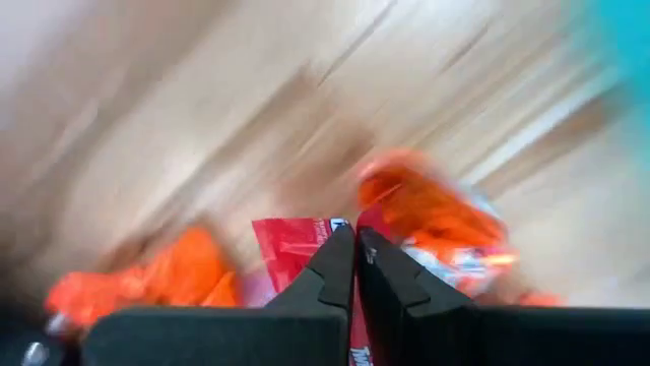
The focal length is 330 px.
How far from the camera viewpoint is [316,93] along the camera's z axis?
131 millimetres

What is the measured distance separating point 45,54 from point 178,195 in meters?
0.070

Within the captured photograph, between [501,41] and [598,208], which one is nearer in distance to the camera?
[501,41]

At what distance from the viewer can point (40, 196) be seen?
14.0 cm

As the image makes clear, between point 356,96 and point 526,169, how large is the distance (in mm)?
84

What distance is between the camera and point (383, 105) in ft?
0.442

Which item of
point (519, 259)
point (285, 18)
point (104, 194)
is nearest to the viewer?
point (285, 18)

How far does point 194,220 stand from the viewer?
14.8 centimetres

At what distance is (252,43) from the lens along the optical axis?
12.3 cm

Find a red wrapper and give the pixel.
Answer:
[295,249]

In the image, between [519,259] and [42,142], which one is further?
[519,259]

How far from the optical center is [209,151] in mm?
137

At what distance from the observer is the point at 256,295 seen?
0.162 meters

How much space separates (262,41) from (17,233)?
13.8cm

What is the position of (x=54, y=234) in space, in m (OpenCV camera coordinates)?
(-0.123, 0.022, 0.146)

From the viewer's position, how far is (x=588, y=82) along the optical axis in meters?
0.136

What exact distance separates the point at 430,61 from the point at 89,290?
172mm

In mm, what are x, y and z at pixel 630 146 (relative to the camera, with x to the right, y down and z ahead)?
(137, -18, 147)
